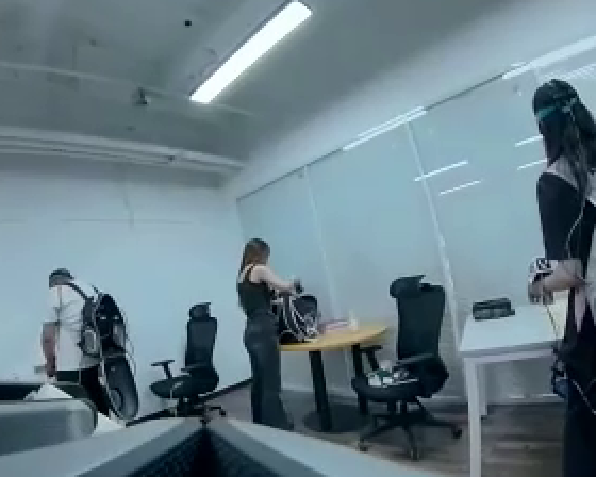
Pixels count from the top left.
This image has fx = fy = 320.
Operator: Is the surface at (388, 15) set back farther from the camera than the surface at (96, 24)?
Robot: Yes.
Operator: Give the depth of the surface at (282, 81) relative to the camera.
Robot: 3.42 meters.
Operator: Hey, which is nearer the camera, the surface at (350, 416) or the surface at (230, 331)?
Robot: The surface at (350, 416).
Operator: Find the real distance, not the image one, between the surface at (230, 331) and the surface at (96, 24).
Robot: 3.50 meters.
Operator: Range to the surface at (486, 175)?
Robot: 2.36 meters.
Operator: What's the length of the vector from the surface at (350, 416) to the surface at (282, 81)?
Robot: 3.36 meters.
